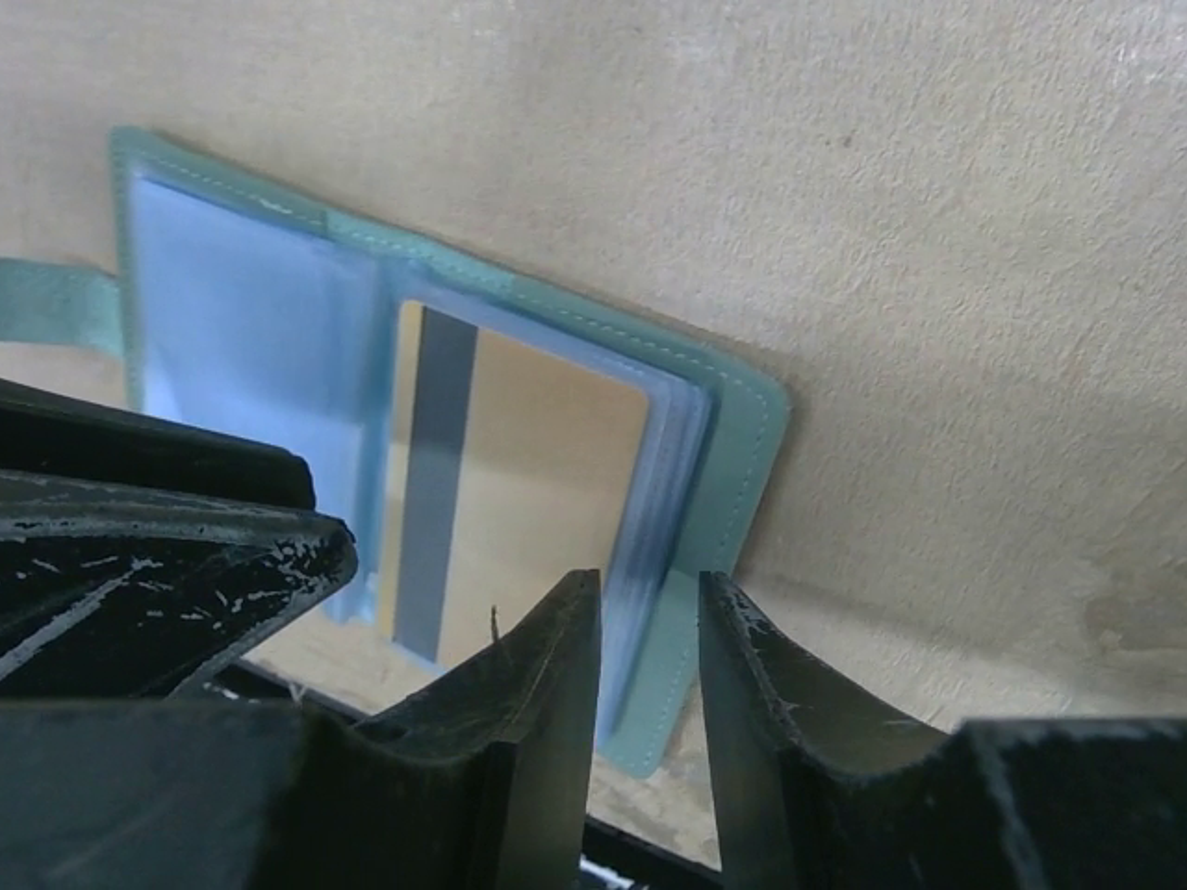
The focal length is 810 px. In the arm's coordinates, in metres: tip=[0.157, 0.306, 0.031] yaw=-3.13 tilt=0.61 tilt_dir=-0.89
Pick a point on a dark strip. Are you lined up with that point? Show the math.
Dark strip: at (447, 338)
Where the gripper would land if lowered vertically: (677, 562)
Error right in the image ≈ -0.046 m
Error up in the image ≈ 0.043 m
Image right, in the arm's axes = (cos(yaw), sin(yaw)) = (cos(-3.13), sin(-3.13)) = (-1.000, -0.012)
Image up, in the arm's axes = (-sin(yaw), cos(yaw)) = (0.012, -1.000)
Move = error right × image right + error up × image up = -0.046 × (-1.000, -0.012) + 0.043 × (0.012, -1.000) = (0.047, -0.042) m
Target = tip + move = (0.157, 0.306) + (0.047, -0.042) = (0.204, 0.264) m
Distance to move = √(0.047² + (-0.042)²) = 0.063 m
Lined up (within 0.02 m)? 0.063 ≥ 0.02, so no
